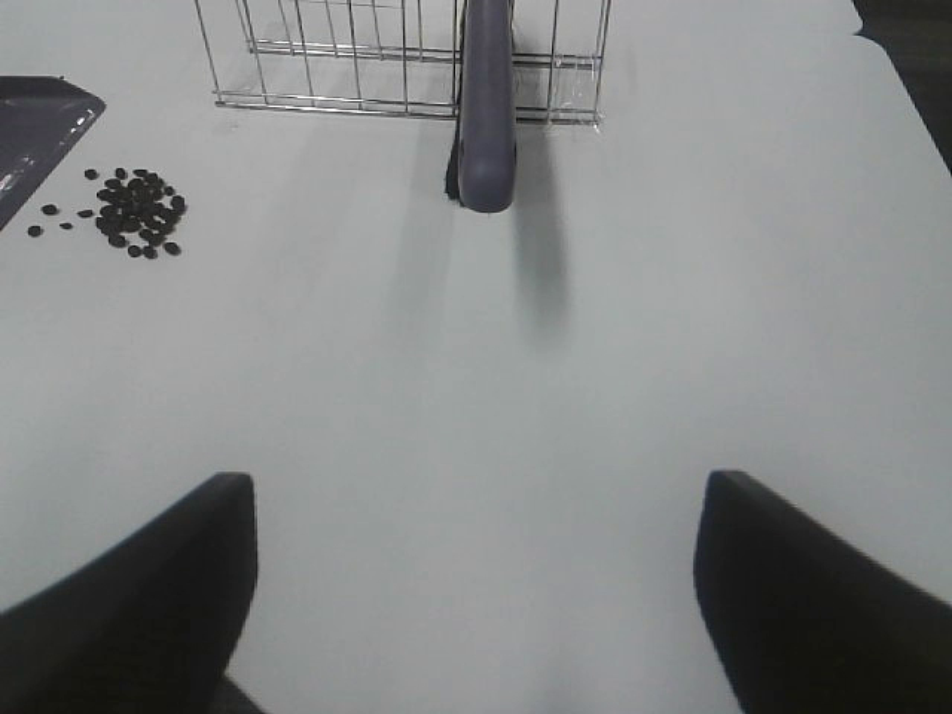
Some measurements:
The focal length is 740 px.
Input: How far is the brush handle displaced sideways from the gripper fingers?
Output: 0.4 inches to the right
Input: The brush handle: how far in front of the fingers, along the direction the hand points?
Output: 10.5 inches
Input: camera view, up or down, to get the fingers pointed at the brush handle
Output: up
